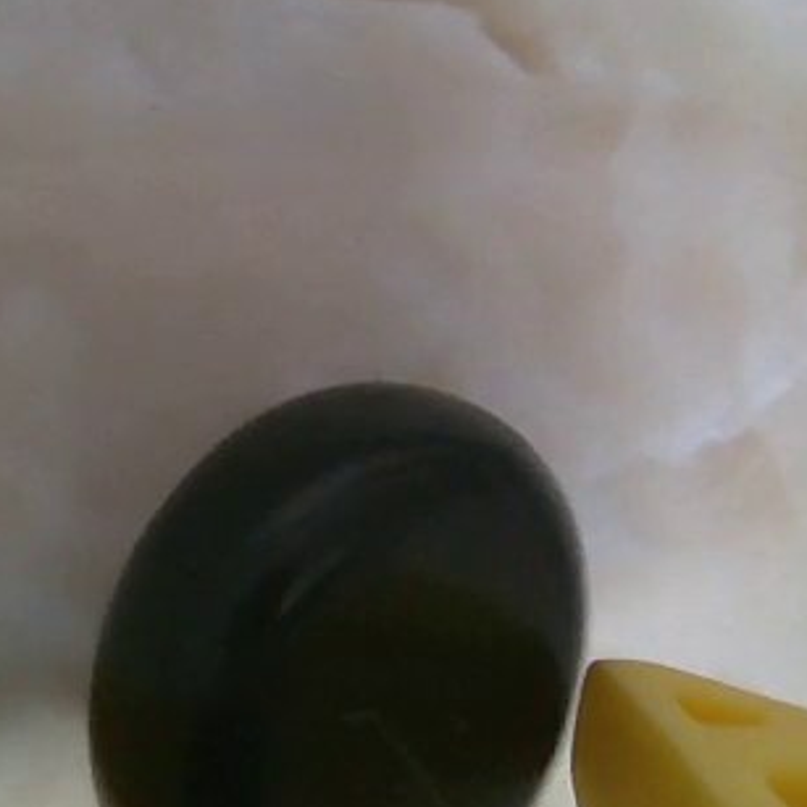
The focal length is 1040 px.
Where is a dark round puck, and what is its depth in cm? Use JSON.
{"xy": [340, 671], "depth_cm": 7.9}
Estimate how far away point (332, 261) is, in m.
0.104
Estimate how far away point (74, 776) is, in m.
0.097
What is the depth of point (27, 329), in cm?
9.6
